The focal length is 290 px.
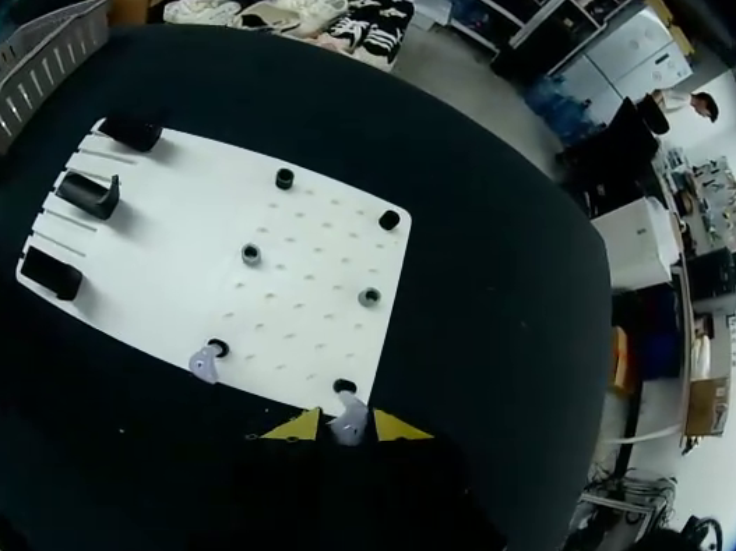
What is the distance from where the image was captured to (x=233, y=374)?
6.15 inches

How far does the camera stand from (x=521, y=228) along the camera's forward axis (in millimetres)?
293

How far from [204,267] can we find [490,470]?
0.286 meters

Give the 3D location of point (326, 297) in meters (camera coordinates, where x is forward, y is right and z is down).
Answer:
(0.188, -0.027, 0.014)

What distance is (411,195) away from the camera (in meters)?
0.245

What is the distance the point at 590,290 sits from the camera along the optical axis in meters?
0.330

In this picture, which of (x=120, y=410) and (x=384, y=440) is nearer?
(x=384, y=440)

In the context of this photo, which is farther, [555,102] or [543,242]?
[555,102]

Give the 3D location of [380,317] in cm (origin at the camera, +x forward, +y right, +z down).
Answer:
(19.7, 0.9, 2.8)

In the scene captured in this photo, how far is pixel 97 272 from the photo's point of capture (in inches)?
5.33

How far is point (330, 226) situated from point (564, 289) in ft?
0.943

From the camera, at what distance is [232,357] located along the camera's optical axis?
15.8 cm

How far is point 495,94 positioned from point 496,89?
0.349ft

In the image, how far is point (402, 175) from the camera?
0.248 m

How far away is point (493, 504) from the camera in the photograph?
7.86 inches

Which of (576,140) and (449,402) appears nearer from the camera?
(449,402)

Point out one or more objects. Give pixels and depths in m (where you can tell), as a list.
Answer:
- black case stands (87, 193)
- small black pegs (250, 253): 0.171 m

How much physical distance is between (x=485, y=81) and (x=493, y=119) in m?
0.538
